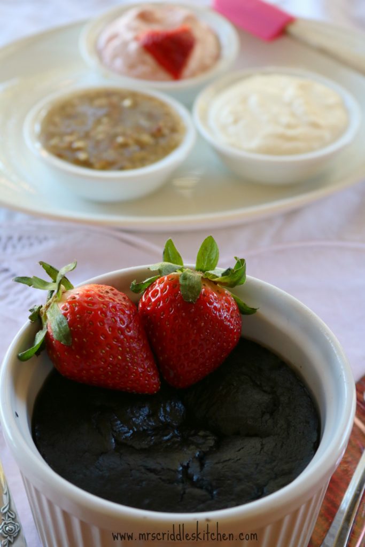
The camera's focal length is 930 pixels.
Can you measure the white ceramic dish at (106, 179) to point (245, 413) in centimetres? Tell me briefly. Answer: Just about 15.0 centimetres.
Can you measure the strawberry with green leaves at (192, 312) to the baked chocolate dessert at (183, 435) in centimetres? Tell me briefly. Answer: Just about 3.5 centimetres.
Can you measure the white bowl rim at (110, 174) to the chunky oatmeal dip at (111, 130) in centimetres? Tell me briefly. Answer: Just about 4.0 centimetres.
